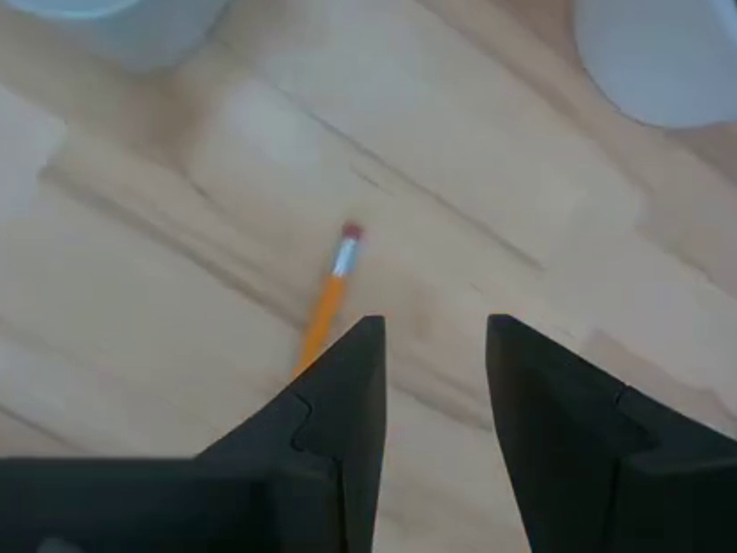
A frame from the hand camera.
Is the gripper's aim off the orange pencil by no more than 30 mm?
No

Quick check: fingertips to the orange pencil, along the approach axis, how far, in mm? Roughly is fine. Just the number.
102

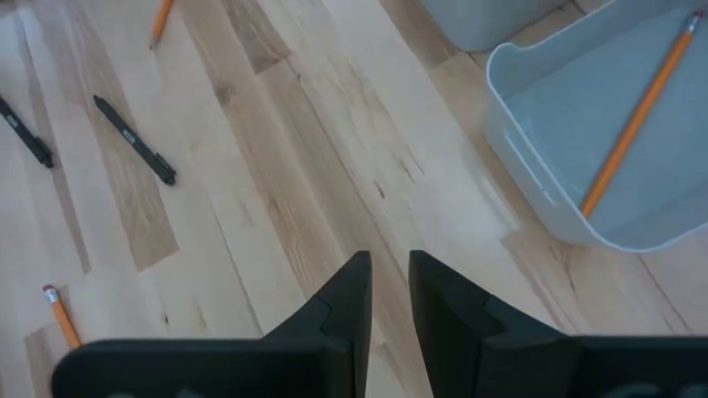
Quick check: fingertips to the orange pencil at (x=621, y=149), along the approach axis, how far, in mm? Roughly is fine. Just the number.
159

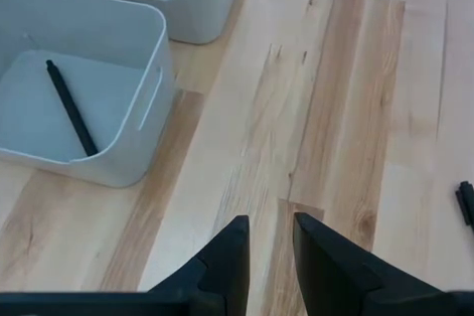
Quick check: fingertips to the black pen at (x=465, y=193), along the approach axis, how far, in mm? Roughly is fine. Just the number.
159

